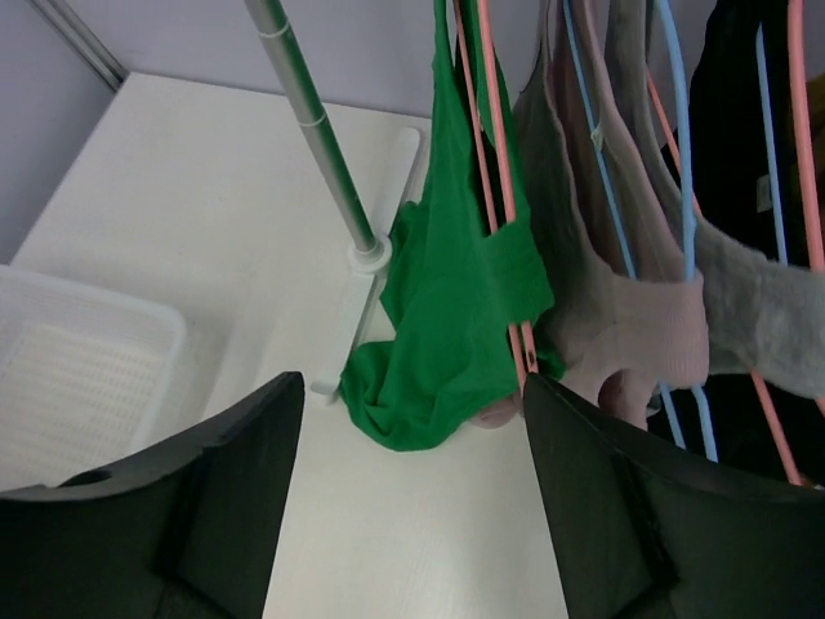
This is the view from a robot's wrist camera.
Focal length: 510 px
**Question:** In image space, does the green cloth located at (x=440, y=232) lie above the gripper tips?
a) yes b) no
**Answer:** a

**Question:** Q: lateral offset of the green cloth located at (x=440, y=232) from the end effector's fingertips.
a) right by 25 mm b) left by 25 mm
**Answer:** a

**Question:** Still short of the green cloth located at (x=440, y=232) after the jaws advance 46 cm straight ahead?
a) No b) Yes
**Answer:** a

